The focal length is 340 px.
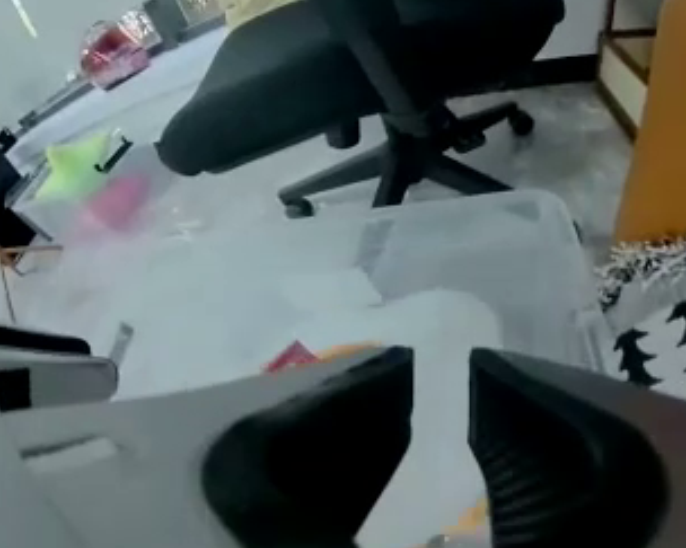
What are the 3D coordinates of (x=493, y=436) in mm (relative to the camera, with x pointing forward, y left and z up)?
(97, -42, -51)

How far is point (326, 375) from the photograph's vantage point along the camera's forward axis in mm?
95

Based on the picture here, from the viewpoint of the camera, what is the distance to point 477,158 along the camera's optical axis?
0.81m

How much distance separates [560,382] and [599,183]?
78.5cm

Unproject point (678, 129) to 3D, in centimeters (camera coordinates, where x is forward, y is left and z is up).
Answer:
(12.7, -19.6, 7.6)

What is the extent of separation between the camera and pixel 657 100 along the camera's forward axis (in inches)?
4.72

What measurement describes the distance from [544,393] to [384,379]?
0.140ft

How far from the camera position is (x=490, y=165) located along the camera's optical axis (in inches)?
30.75

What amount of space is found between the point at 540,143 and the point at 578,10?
0.43m

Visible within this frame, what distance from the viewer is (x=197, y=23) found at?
1257 millimetres

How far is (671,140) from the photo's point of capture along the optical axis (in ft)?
0.44

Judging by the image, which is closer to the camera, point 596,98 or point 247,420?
point 247,420

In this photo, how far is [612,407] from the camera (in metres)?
0.06

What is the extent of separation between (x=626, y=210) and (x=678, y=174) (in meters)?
0.05

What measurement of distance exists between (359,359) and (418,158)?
2.112 ft

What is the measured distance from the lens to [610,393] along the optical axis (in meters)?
0.06

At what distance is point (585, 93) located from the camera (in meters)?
0.73

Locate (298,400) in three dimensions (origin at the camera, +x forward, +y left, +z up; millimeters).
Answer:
(82, 11, -29)

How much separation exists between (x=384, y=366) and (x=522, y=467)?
0.05 m
